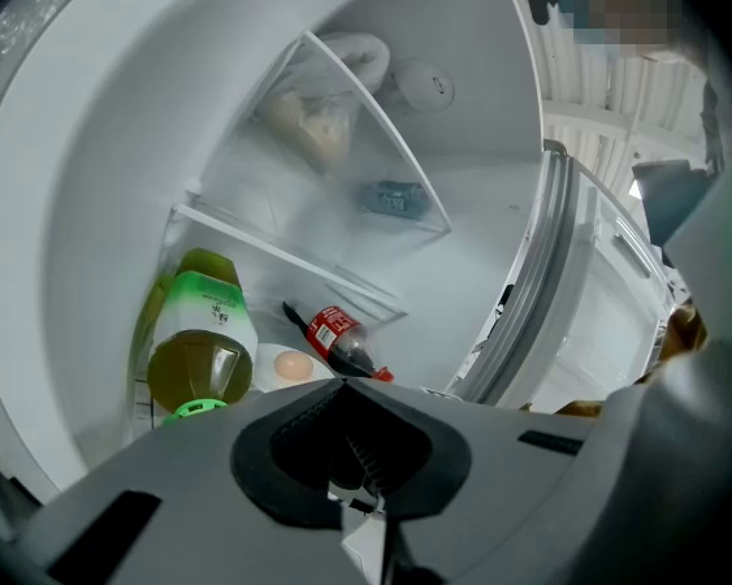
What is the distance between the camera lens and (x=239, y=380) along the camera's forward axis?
0.415ft

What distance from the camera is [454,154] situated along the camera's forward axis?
412 millimetres

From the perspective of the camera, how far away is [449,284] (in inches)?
14.80

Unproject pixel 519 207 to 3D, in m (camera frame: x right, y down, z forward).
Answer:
(0.305, -0.162, 0.319)

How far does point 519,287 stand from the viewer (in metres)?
0.300

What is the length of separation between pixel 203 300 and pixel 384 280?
0.380m

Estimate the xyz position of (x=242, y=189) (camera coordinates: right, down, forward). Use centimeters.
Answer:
(-25.4, -21.6, 33.1)

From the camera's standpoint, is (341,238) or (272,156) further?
(341,238)

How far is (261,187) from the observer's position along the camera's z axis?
0.356m

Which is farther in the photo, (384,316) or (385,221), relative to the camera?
(385,221)

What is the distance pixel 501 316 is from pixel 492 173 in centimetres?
30.9

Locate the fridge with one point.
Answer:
[64,209]

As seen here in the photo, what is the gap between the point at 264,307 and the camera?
0.439m

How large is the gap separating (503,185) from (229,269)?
0.533 metres

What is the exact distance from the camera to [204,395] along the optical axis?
3.65 inches

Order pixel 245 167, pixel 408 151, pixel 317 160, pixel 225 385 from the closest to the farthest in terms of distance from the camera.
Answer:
pixel 225 385
pixel 408 151
pixel 245 167
pixel 317 160

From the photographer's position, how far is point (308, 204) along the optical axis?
17.63 inches

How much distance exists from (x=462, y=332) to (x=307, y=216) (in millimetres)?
434
